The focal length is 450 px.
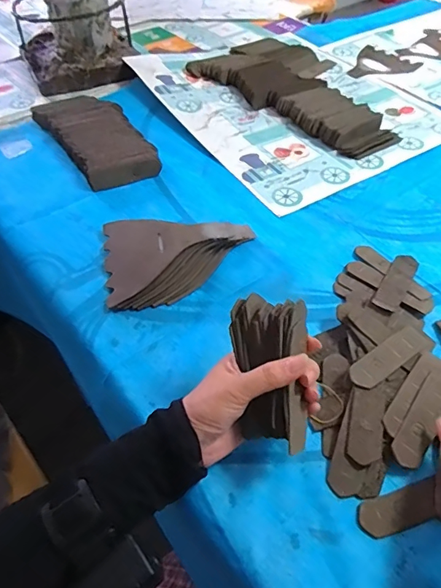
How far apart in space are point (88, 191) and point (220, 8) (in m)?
0.69

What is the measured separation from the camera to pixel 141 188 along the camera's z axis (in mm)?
601

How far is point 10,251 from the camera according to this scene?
0.53 metres

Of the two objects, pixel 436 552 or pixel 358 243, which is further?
pixel 358 243

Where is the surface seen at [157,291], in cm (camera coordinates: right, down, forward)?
(-6.6, -0.3, 46.8)

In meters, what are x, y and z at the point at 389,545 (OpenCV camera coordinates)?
(0.122, 0.182, 0.325)

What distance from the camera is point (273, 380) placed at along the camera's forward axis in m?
0.32

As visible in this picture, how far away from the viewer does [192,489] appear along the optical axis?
0.35 m

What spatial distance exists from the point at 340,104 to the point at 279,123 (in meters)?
0.10

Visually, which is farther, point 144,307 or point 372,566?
point 144,307

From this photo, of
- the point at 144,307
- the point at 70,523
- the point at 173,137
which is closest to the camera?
the point at 70,523

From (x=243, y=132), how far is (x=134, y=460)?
1.699ft

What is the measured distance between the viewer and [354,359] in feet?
1.36

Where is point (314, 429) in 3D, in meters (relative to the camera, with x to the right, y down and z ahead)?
(0.081, 0.116, 0.383)

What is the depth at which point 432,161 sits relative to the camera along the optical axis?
2.056ft

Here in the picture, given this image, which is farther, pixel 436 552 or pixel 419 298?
pixel 419 298

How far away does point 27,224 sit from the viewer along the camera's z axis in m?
0.55

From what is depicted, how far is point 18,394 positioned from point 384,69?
1.05 metres

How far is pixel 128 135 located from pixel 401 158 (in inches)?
15.33

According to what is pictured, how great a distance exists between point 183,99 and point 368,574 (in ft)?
2.21

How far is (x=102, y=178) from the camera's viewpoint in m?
0.59

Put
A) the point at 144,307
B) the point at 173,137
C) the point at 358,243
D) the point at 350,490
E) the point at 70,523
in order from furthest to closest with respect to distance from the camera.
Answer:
the point at 173,137
the point at 358,243
the point at 144,307
the point at 350,490
the point at 70,523

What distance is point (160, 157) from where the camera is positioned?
629mm
